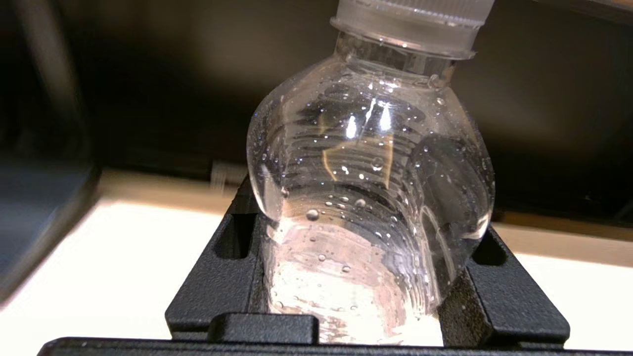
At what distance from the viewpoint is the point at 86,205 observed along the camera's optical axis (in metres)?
0.225

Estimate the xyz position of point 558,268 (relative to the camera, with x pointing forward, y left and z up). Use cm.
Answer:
(28.6, -21.6, -7.9)

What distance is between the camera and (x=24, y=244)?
7.06 inches

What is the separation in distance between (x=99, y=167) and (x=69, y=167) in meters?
0.019

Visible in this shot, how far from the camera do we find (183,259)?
0.683 ft

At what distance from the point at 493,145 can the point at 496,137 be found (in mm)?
12

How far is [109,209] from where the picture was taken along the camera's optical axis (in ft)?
0.742

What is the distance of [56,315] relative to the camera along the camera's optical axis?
0.165 meters

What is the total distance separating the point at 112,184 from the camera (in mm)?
245

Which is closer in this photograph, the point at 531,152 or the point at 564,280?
the point at 564,280

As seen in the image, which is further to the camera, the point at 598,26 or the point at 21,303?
the point at 598,26

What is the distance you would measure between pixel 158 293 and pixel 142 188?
97mm

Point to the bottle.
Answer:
(368, 198)

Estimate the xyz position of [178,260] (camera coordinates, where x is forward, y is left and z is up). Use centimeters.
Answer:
(20.7, 9.1, -5.2)

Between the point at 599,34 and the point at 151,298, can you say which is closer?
the point at 151,298

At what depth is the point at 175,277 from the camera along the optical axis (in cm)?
19.9

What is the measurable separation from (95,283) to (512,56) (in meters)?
0.425

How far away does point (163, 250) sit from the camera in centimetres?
21.1
